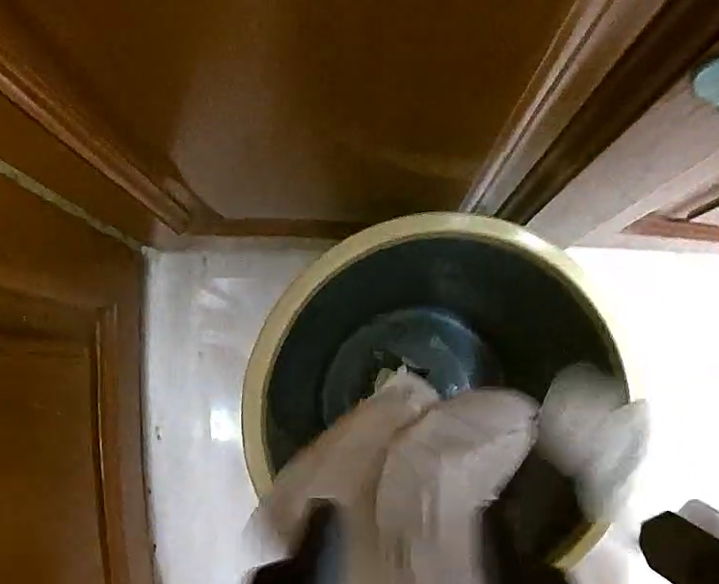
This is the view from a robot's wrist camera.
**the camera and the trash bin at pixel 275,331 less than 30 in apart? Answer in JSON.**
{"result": true}

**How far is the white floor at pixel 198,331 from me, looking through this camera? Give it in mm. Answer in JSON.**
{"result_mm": 559}

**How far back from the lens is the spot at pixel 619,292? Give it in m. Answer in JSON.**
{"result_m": 0.536}

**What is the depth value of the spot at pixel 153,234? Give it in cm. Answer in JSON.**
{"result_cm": 48.7}

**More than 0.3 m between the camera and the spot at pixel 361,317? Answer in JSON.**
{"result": true}

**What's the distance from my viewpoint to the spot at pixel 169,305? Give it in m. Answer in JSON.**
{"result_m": 0.560}

